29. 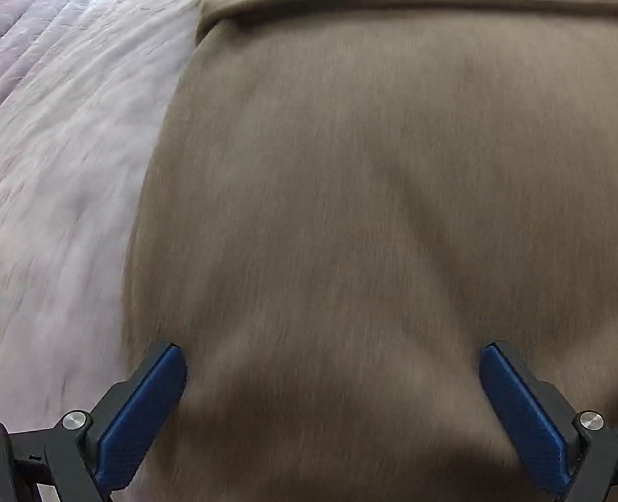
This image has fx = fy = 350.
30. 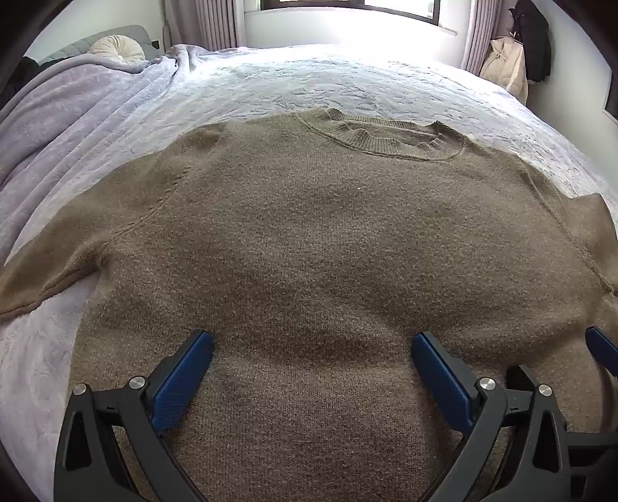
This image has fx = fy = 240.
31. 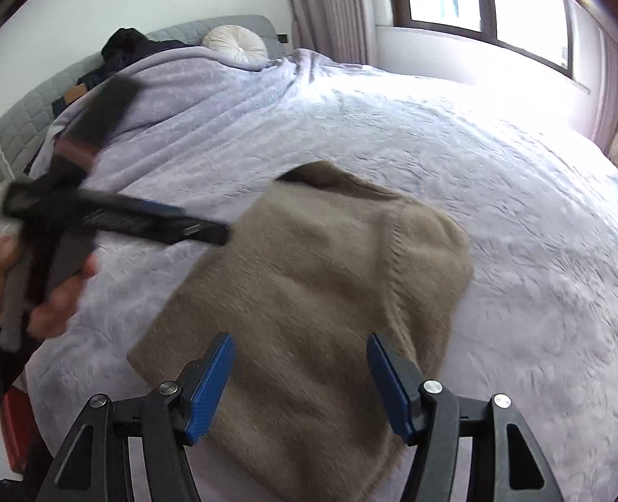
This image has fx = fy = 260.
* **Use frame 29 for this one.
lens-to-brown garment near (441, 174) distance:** 109 millimeters
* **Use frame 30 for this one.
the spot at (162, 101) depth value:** 358 millimeters
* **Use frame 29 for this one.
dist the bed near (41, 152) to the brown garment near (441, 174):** 216 millimeters
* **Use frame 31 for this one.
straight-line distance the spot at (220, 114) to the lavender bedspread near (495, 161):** 667 millimeters
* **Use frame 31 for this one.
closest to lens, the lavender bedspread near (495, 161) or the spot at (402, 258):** The spot at (402, 258)
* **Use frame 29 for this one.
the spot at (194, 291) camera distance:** 111 millimeters
